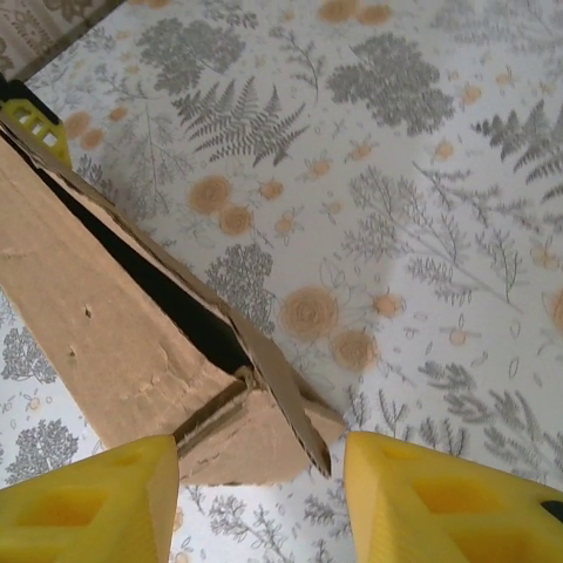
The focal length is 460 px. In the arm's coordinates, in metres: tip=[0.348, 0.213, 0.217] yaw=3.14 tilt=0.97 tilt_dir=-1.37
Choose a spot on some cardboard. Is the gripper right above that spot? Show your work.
Cardboard: pixel (154, 357)
Spot straight below the gripper: (357, 502)
Gap right in the picture ≈ -0.046 m
Gap up in the picture ≈ 0.038 m
Picture right, in the arm's axes = (cos(yaw), sin(yaw)) = (cos(3.14), sin(3.14)) = (-1.000, 0.002)
Picture up, in the arm's axes = (-sin(yaw), cos(yaw)) = (-0.002, -1.000)
Move = gap right × picture right + gap up × picture up = -0.046 × (-1.000, 0.002) + 0.038 × (-0.002, -1.000) = (0.046, -0.038) m
New position = tip + move = (0.348, 0.213) + (0.046, -0.038) = (0.394, 0.175) m
Length of the move = √(0.046² + (-0.038)²) = 0.060 m
Lined up (within 0.02 m)? 0.060 ≥ 0.02, so no
